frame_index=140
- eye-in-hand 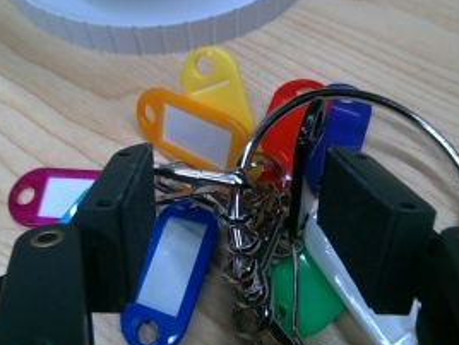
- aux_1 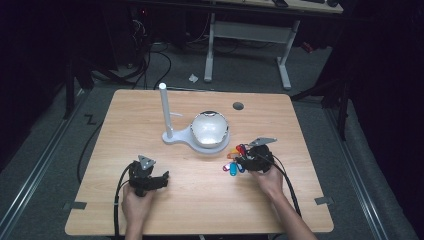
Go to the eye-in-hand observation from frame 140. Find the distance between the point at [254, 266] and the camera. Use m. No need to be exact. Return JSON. {"result_m": 0.10}
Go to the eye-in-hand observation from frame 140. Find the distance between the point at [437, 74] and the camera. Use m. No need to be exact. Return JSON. {"result_m": 0.15}
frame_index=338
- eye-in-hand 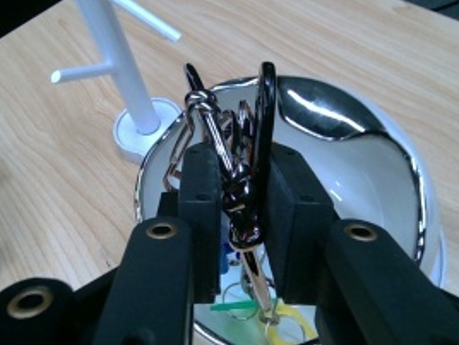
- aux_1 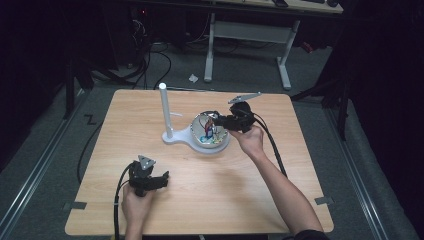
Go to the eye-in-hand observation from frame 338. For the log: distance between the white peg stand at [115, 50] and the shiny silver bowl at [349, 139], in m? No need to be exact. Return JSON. {"result_m": 0.16}
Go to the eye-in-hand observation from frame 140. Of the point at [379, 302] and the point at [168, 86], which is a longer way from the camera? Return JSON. {"result": "point at [168, 86]"}
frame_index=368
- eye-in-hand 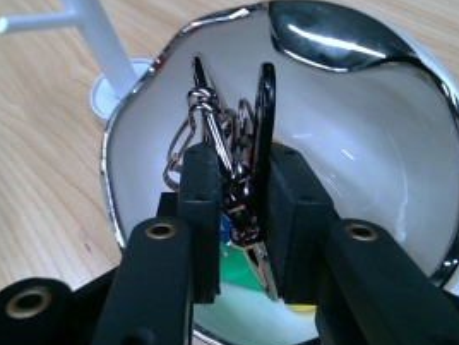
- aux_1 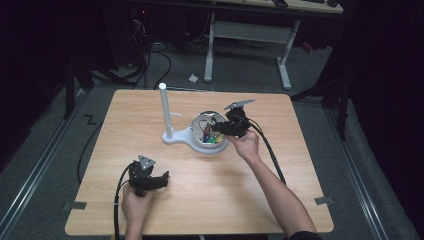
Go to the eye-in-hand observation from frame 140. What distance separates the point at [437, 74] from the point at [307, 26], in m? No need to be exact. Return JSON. {"result_m": 0.06}
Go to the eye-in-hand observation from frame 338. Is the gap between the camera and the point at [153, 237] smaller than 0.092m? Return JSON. {"result": true}
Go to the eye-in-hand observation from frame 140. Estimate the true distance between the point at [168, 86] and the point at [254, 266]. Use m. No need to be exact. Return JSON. {"result_m": 0.08}
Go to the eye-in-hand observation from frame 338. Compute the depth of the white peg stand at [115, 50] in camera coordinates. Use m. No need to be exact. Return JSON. {"result_m": 0.23}
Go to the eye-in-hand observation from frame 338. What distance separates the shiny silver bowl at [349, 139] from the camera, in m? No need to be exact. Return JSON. {"result_m": 0.15}
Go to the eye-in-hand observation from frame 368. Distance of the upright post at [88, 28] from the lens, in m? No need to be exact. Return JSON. {"result_m": 0.20}
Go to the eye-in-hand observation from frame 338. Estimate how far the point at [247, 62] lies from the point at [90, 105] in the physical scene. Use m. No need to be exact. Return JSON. {"result_m": 0.15}
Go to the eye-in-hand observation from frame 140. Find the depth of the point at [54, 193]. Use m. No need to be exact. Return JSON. {"result_m": 0.13}
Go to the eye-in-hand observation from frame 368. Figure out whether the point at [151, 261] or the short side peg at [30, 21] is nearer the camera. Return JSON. {"result": "point at [151, 261]"}
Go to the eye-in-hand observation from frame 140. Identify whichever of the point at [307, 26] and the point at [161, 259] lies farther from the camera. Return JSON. {"result": "point at [307, 26]"}
